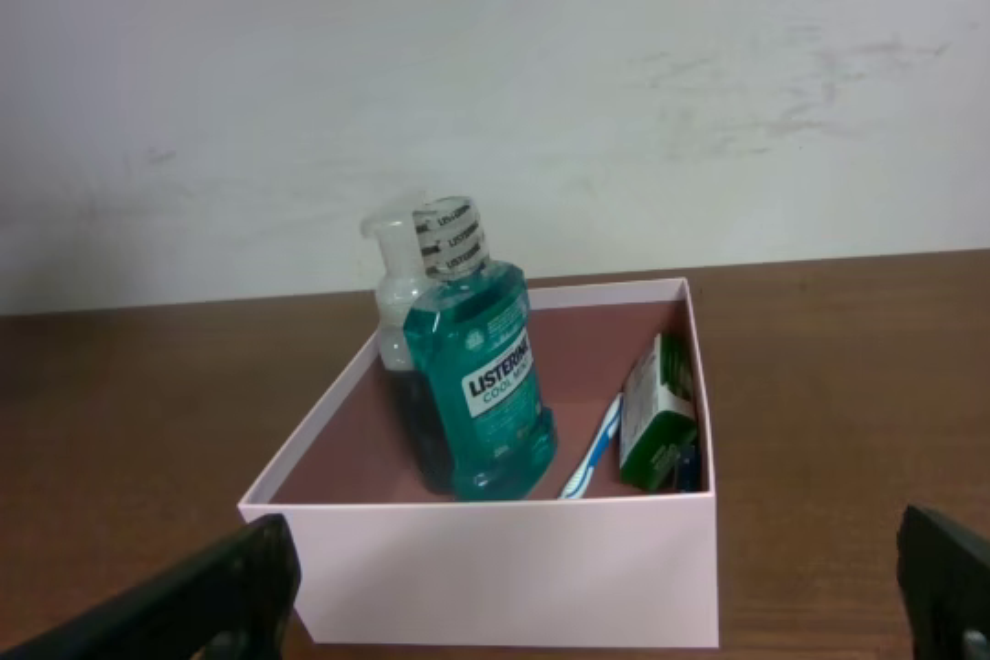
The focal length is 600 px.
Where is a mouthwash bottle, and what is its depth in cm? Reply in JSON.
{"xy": [470, 312], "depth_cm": 28.8}
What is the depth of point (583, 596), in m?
0.244
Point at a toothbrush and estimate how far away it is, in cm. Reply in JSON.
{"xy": [583, 477], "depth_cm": 35.3}
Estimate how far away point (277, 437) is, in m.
0.441
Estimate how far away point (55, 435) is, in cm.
48.5
